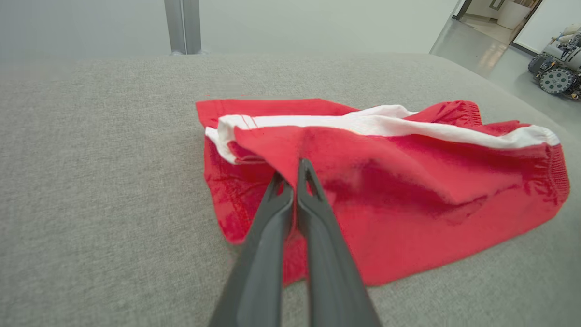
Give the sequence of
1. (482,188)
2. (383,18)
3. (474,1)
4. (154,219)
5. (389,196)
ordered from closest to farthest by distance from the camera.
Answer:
(154,219)
(389,196)
(482,188)
(383,18)
(474,1)

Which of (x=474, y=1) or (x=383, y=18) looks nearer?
(x=383, y=18)

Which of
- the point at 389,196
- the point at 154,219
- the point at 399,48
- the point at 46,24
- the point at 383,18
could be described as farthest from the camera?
the point at 399,48

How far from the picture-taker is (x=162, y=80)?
250 mm

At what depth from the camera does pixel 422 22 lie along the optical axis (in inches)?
34.07

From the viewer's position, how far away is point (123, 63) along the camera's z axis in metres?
0.270

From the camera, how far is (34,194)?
0.140 meters

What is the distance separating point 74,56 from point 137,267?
0.603m

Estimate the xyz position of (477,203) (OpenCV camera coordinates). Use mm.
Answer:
(165, 35, 208)

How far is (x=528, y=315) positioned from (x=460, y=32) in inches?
157.39

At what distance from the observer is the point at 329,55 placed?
0.412m

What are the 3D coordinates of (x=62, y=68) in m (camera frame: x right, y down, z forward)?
(-0.250, -0.104, 0.240)

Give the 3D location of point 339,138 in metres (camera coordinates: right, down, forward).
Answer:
(0.033, -0.017, 0.160)

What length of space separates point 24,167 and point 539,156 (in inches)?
16.47

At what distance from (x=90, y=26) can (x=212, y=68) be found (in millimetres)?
401

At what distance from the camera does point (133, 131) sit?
0.190 m

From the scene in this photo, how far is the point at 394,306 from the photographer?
14.8 cm

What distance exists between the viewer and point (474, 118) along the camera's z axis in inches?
9.73

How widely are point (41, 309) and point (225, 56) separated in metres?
0.325

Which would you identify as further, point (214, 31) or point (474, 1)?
point (474, 1)

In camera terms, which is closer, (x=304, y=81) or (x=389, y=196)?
(x=389, y=196)

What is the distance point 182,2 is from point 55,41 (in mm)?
275

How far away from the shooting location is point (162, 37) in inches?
21.07
